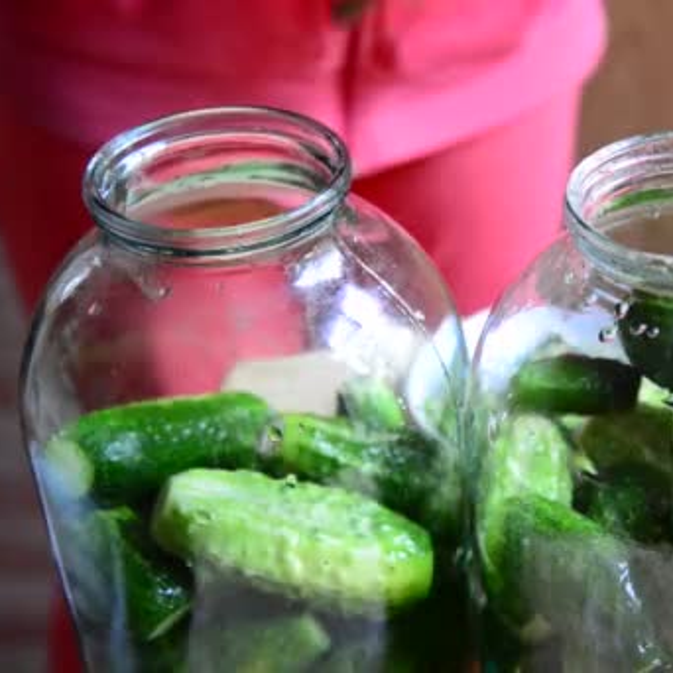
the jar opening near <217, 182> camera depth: 750 mm
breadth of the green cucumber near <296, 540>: 36 mm
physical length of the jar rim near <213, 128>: 89 mm
